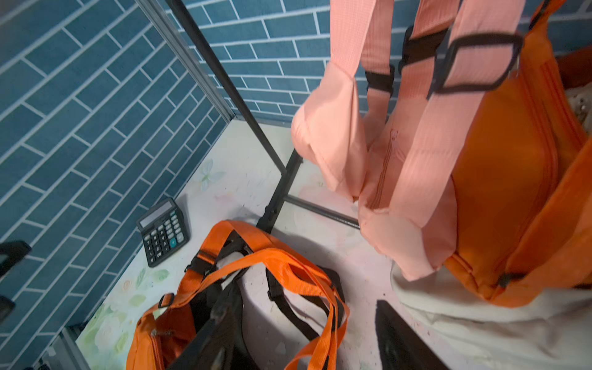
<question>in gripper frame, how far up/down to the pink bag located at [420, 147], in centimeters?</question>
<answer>Up 4.7 centimeters</answer>
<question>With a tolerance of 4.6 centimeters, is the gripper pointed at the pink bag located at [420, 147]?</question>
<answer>Nope</answer>
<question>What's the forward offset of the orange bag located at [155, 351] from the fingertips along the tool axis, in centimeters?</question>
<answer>Approx. 11.7 centimeters</answer>
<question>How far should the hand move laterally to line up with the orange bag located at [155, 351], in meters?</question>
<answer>Left 0.220 meters</answer>
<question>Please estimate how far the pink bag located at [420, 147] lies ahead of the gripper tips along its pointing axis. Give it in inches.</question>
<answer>Approx. 3.5 inches</answer>
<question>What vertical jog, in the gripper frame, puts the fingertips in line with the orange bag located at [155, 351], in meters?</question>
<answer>Down 0.256 meters</answer>
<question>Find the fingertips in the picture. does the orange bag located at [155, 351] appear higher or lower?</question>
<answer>Lower</answer>
